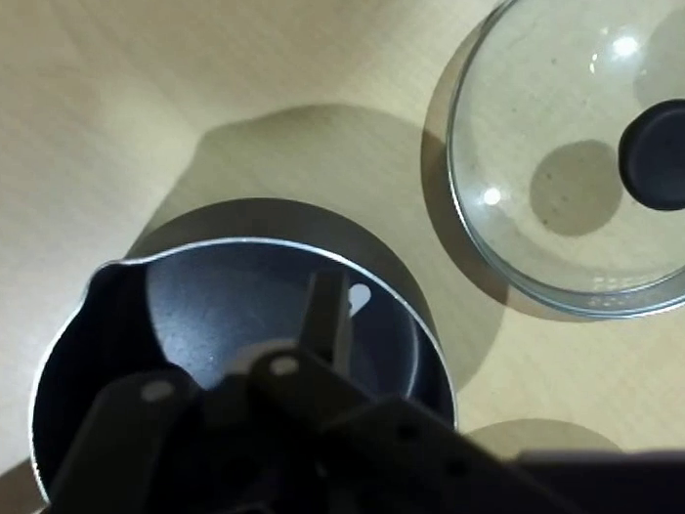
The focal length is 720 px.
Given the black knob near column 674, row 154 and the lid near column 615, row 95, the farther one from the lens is the lid.
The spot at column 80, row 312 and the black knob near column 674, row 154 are 292 mm apart.
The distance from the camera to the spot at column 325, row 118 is 405 mm.
